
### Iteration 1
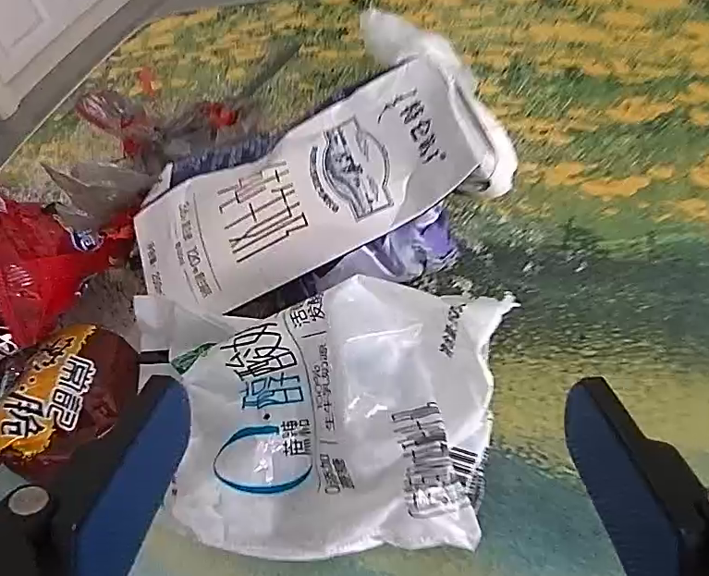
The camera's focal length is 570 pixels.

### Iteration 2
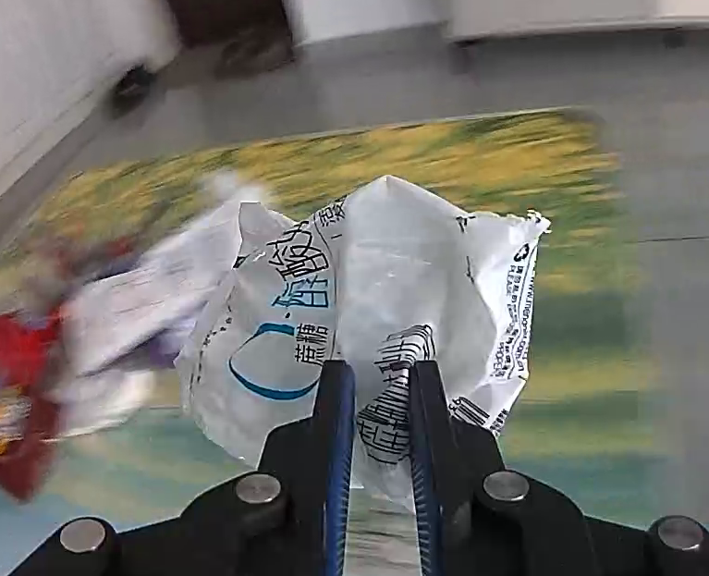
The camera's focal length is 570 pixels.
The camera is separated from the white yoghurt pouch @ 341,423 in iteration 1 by fifteen centimetres.
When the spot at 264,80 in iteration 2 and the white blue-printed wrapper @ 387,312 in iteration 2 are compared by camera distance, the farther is the spot at 264,80 in iteration 2.

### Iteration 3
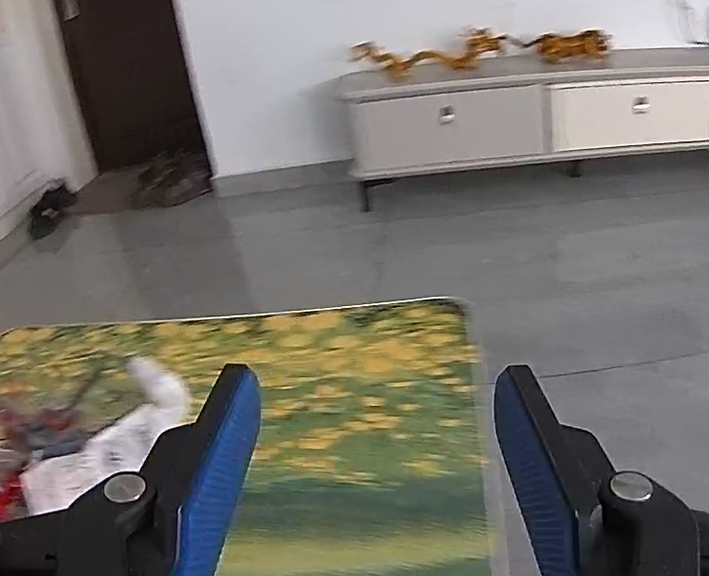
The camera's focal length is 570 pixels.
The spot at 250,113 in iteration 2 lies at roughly one hundred eighty-five centimetres from the camera.
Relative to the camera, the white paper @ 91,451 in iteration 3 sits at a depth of thirty-seven centimetres.
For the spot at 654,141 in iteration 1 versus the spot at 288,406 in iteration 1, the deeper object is the spot at 654,141 in iteration 1.
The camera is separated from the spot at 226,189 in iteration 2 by forty-two centimetres.
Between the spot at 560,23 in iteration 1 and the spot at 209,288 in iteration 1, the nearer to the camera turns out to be the spot at 209,288 in iteration 1.
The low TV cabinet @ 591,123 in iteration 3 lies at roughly one hundred sixty-three centimetres from the camera.
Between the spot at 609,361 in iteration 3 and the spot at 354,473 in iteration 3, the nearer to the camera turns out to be the spot at 354,473 in iteration 3.
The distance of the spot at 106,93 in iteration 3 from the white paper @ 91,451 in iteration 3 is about two hundred seventy-six centimetres.
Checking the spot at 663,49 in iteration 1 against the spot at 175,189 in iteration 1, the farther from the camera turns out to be the spot at 663,49 in iteration 1.
